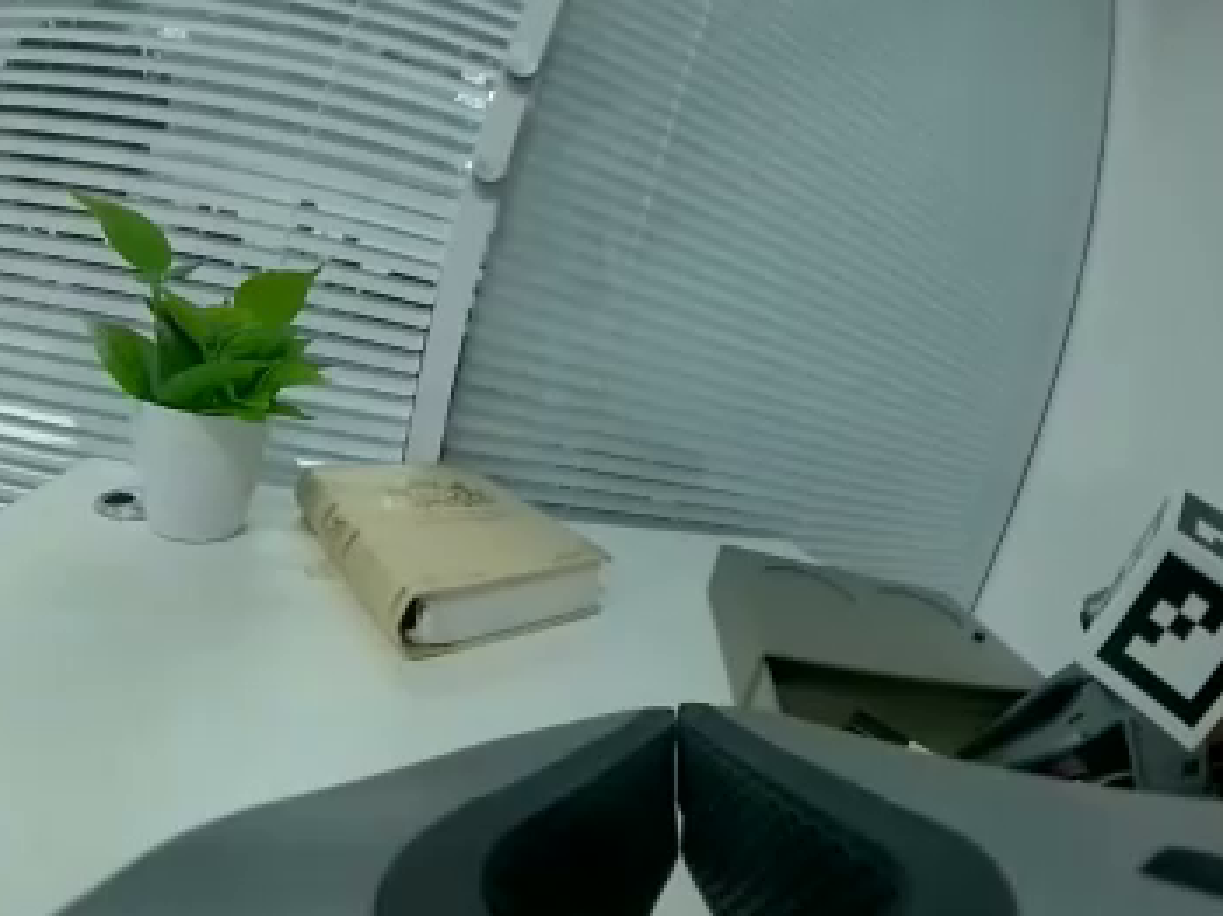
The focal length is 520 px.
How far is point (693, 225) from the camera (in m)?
0.541
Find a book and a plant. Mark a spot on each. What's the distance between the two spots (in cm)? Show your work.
Book: at (445, 554), depth ≈ 30.2 cm
Plant: at (228, 361), depth ≈ 28.3 cm
Difference across the image ≈ 19.8 cm
Depth difference = 30.2 − 28.3 = 1.9 cm
Total distance = √(difference across the image² + depth difference²) = √(19.8² + 1.9²) = 19.9 cm
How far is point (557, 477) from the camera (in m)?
0.555
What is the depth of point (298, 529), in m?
0.356
